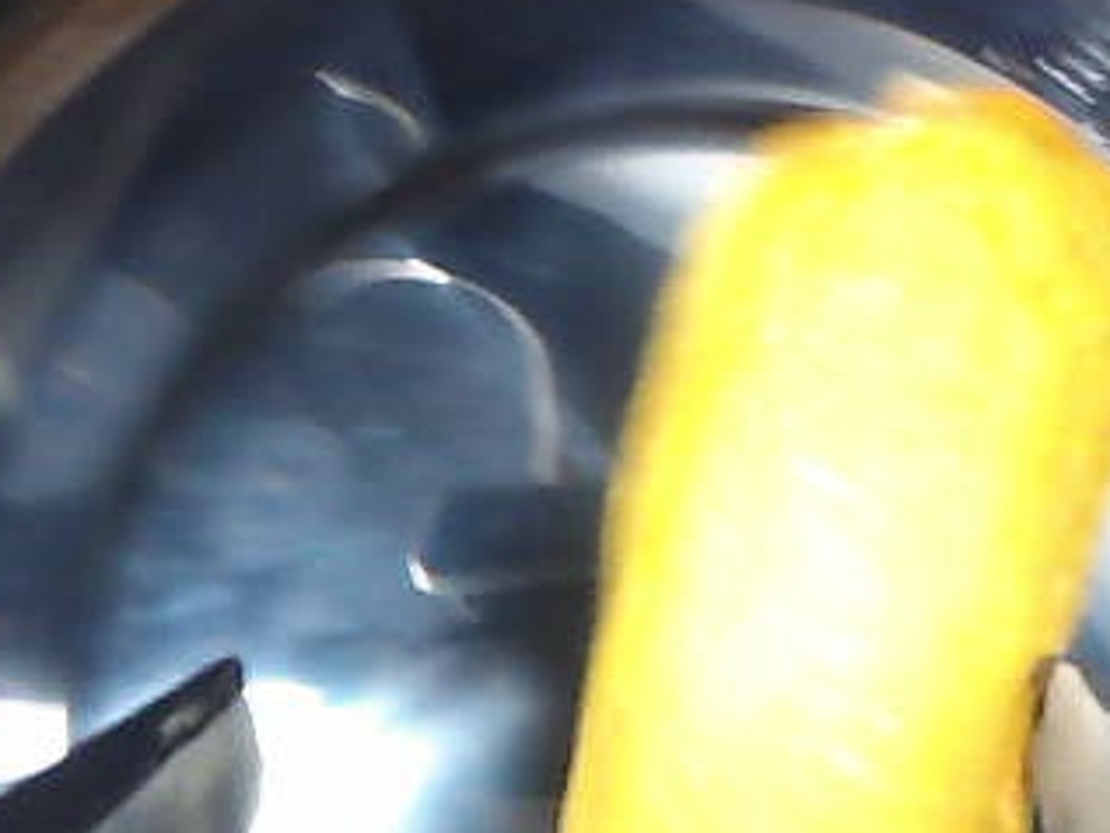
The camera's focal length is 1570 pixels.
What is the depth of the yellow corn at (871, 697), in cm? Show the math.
Real size ≈ 3.6 cm
Endpoints: (596, 626), (1030, 739)
Size in pixels = sqrt((1030 - 596)^2 + (739 - 626)^2) = 448 px
Depth = focal length * real size / size in pixels = 1570 * 3.6 / 448 = 12.6 cm
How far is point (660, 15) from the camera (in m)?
0.168
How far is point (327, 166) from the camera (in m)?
0.166
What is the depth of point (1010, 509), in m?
0.123
